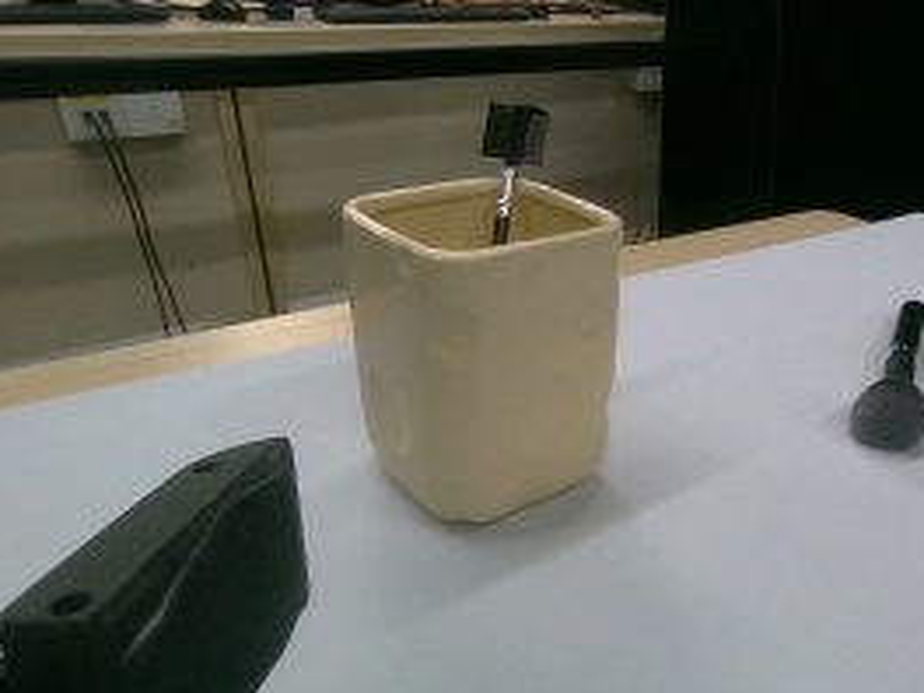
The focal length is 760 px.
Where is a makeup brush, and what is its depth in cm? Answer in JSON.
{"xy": [512, 145], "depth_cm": 30.5}
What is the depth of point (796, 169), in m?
1.463
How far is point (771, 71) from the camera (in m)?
1.419
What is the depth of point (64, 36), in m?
1.146
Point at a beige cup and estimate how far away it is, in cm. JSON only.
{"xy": [488, 320], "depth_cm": 24.0}
